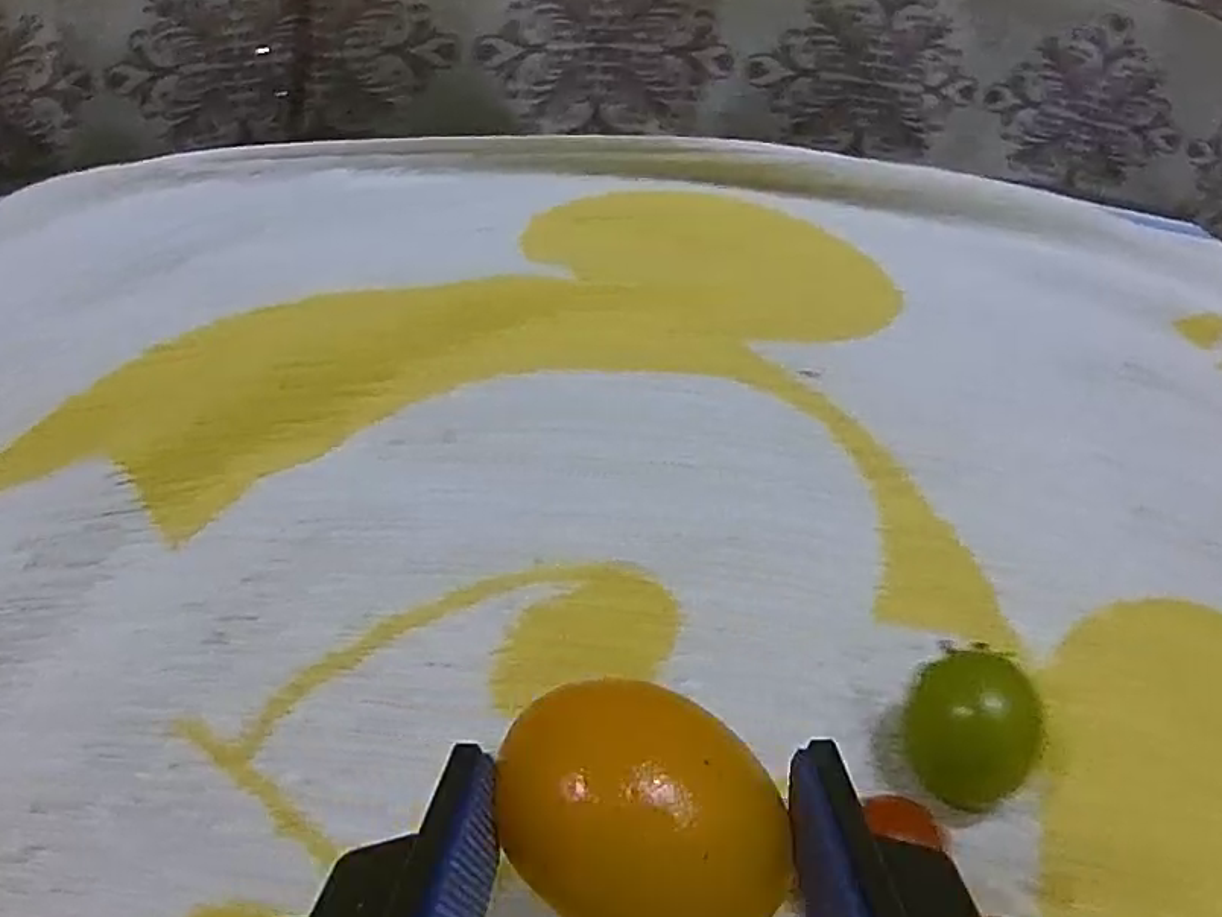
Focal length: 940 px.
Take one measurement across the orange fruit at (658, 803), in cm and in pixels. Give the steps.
Physical size: about 3.4 cm
Opposite edges: (554, 908), (730, 731)
Size in the image = sqrt((730 - 554)^2 + (908 - 731)^2) = 250 px
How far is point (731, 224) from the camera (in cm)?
39.7
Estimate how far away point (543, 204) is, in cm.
38.7
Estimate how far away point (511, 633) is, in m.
0.223
